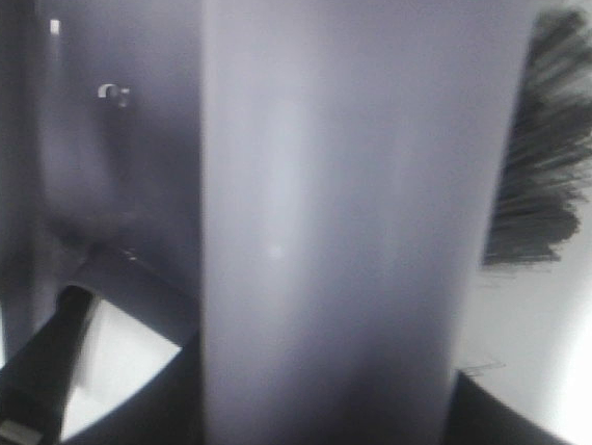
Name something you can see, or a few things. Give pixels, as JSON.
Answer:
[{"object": "brush handle", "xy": [332, 230]}]

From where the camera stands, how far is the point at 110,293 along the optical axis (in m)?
0.194

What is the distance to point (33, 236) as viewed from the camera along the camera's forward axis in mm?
201

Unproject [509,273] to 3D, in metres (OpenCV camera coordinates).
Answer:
(0.055, 0.013, 0.135)

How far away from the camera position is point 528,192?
12.2 centimetres

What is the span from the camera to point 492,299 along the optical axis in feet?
0.461

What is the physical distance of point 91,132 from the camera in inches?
6.86

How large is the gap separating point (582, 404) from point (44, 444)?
0.165 metres

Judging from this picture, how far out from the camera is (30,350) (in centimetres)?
17.9

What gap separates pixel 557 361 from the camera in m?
0.141

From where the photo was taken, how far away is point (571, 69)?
0.349 ft

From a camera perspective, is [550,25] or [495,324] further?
[495,324]

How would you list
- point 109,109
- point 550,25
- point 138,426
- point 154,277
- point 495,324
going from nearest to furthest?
point 138,426, point 550,25, point 495,324, point 109,109, point 154,277

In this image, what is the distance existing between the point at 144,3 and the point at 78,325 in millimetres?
116

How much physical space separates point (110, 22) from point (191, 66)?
1.15 inches

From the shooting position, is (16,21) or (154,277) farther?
(154,277)

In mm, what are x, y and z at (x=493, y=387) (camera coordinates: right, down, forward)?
(58, 48, 155)

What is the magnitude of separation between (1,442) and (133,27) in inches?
5.23
